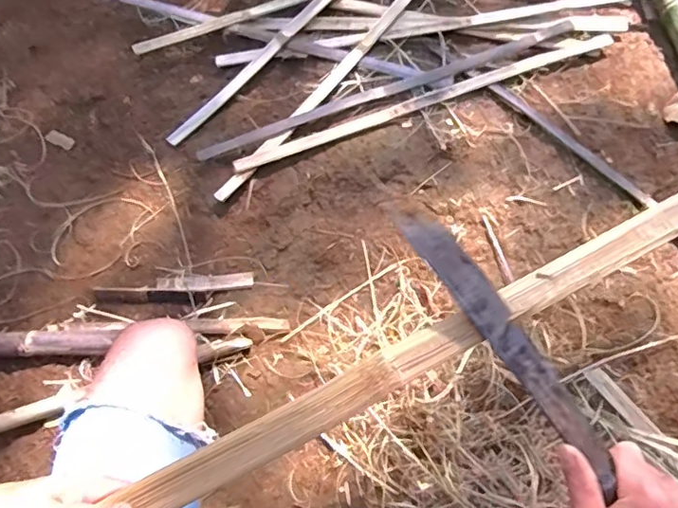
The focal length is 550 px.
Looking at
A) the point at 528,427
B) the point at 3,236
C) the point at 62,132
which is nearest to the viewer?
the point at 528,427

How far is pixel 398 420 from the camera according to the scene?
89.7cm

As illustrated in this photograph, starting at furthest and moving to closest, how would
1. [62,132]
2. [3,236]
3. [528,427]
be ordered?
[62,132], [3,236], [528,427]

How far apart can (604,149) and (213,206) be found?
804 mm

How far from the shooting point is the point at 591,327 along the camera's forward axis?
966 millimetres

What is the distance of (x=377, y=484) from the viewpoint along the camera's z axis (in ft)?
2.807

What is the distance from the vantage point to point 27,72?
133.8cm

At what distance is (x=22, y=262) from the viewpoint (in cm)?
104.9

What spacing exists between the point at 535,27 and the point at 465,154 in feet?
1.263

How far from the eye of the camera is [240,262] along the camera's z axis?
106.5 cm

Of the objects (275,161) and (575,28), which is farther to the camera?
(575,28)

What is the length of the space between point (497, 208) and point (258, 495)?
2.197 feet

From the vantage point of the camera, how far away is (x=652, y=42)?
4.229 feet

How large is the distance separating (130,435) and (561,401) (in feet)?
1.470

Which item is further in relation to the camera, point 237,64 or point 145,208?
point 237,64

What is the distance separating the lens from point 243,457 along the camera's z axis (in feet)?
1.339

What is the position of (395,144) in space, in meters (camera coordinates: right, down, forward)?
(0.117, -0.226, 1.148)

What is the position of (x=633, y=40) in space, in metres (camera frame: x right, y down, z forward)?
(0.675, -0.490, 1.292)

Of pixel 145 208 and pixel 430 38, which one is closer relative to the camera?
pixel 145 208

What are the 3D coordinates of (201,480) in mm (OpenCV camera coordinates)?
(-102, 168, 405)

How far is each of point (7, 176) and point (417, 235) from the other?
3.547ft

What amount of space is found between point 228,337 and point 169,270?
188mm

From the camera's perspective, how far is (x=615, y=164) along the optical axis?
1.131 metres
